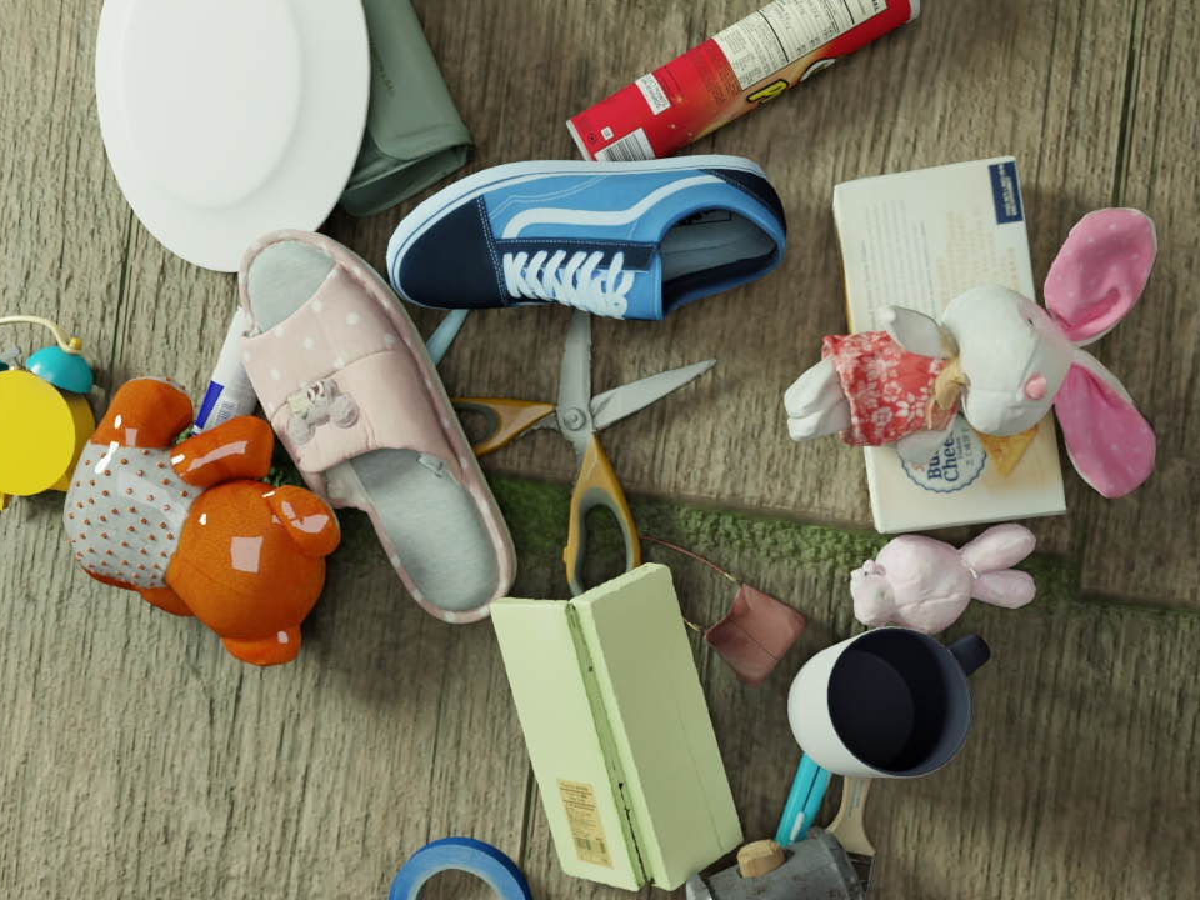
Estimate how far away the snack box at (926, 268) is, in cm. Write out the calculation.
Endpoints: (923, 168), (971, 524)
Real size ≈ 21.3 cm
Apparent size = √((971 - 923)² + (524 - 168)²) = 359 px
Focal length ≈ 1150 px
Distance from the camera = focal length × real size / apparent size = 1150 × 21.3 / 359 = 68.2 cm
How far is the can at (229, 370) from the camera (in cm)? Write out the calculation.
Endpoints: (240, 308), (194, 433)
Real size ≈ 8.8 cm
Apparent size = √((240 - 194)² + (433 - 308)²) = 133 px
Distance from the camera = focal length × real size / apparent size = 1150 × 8.8 / 133 = 76.1 cm
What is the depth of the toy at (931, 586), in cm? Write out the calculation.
Endpoints: (852, 598), (1032, 578)
Real size ≈ 10.8 cm
Apparent size = √((1032 - 852)² + (598 - 578)²) = 181 px
Distance from the camera = focal length × real size / apparent size = 1150 × 10.8 / 181 = 68.6 cm
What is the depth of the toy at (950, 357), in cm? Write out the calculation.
Endpoints: (788, 427), (1152, 427)
Real size ≈ 19.3 cm
Apparent size = 1152 - 788 = 364 px
Distance from the camera = focal length × real size / apparent size = 1150 × 19.3 / 364 = 61.0 cm
